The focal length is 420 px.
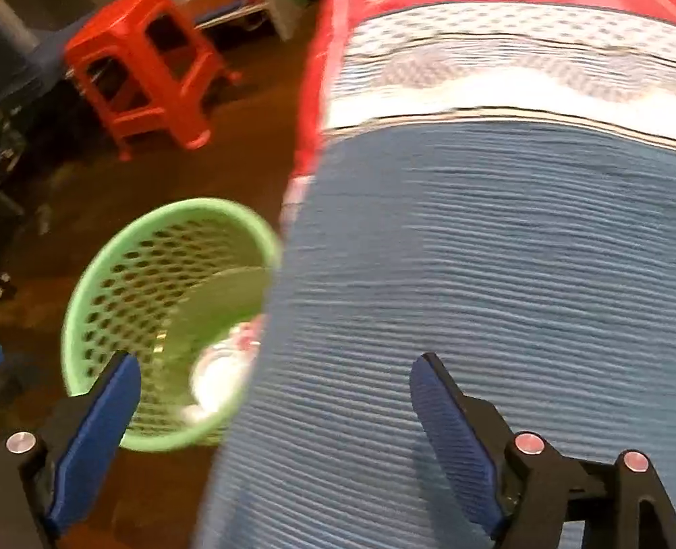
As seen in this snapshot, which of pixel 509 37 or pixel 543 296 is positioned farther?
pixel 509 37

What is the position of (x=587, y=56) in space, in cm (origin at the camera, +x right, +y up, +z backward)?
(20.7, 16.5, -25.4)

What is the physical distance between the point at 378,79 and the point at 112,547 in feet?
3.151

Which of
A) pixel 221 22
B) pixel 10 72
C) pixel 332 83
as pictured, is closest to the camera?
pixel 332 83

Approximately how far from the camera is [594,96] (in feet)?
0.774

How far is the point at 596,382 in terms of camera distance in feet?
0.515

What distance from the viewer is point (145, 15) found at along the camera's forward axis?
88.9cm

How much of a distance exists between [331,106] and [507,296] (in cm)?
23.3

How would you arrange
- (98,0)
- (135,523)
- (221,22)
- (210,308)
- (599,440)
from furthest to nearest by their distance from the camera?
(98,0) > (221,22) > (135,523) > (210,308) > (599,440)

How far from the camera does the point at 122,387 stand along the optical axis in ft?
0.302

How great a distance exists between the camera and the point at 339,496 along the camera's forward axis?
0.168m

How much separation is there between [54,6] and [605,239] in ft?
7.814

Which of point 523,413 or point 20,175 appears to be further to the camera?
point 20,175

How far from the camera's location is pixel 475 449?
78 millimetres

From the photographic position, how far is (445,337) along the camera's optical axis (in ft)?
0.622

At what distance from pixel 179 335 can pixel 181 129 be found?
77.0cm

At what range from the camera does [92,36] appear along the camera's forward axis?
845 millimetres

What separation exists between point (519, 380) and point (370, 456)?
0.073m

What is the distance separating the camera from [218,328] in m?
0.618

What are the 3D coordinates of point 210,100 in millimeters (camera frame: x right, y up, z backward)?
(-416, 582, -1257)

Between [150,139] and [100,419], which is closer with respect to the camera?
[100,419]

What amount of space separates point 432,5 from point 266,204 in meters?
0.700

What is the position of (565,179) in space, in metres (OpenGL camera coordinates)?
(0.134, 0.051, -0.211)
